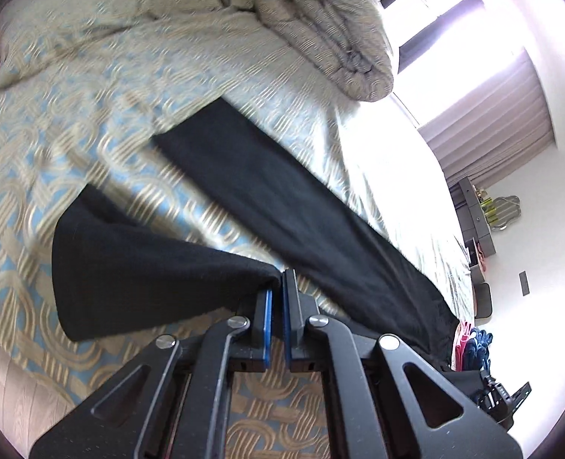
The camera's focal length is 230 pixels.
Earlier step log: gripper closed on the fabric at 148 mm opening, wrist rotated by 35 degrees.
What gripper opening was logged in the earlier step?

148 mm

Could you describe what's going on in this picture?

A dark piece of clothing is laid out on a patterned bedspread, with black gripper jaws reaching in from the bottom of the view. A bulky rolled-up cover sits near the top, and a bright window with curtains is beyond it. Some furniture and other items stand along the wall on the right.

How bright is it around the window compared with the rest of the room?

Very bright, almost washed out

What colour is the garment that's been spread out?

The garment is black.

If you stretched a string from the surface at (425, 135) straight to the surface at (309, 38), how long would it be? (in inches)

Best guess: 80.2 inches.

Depth of the surface at (425, 135) from the viewer? (in inches)

78.2 inches, roughly.

Tell me how far into the scene the surface at (342, 114) sits, measured from the camera. (in inches)

Looks like 22.5 inches.

